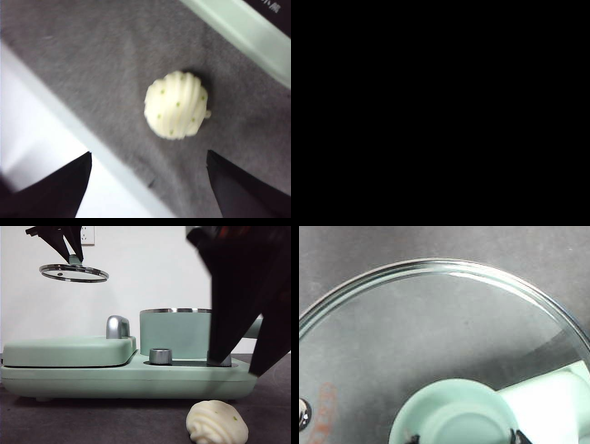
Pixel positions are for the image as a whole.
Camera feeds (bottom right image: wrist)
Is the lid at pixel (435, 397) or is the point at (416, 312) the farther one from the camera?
The point at (416, 312).
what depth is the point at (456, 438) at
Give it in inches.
4 in.
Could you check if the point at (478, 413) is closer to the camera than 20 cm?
Yes.
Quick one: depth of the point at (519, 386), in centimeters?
32 cm.
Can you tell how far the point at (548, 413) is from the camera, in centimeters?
31 cm.
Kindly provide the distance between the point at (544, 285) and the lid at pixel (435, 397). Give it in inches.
13 in.
